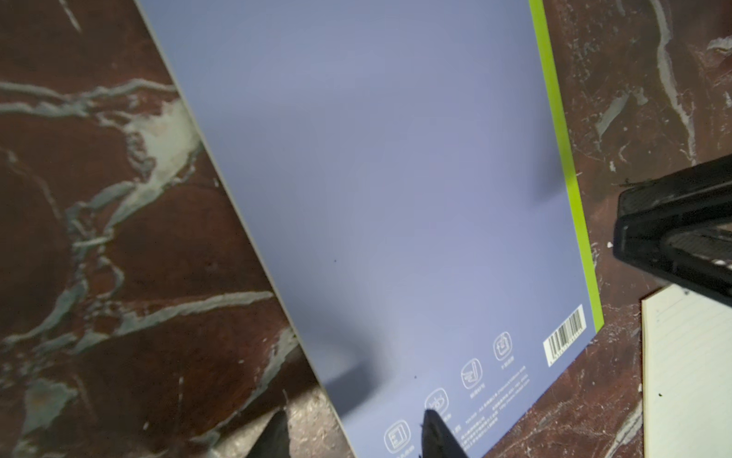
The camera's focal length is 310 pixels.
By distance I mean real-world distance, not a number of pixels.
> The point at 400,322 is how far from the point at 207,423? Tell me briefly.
Best guess: 2.9 inches.
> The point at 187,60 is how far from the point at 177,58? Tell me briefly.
Best guess: 0.1 inches.
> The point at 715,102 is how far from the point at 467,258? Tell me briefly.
Best guess: 9.2 inches.
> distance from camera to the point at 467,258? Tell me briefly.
5.2 inches.
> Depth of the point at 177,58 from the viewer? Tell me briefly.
That's 3.4 inches.
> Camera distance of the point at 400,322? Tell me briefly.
Roughly 4.7 inches.
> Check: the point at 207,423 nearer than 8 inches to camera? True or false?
True
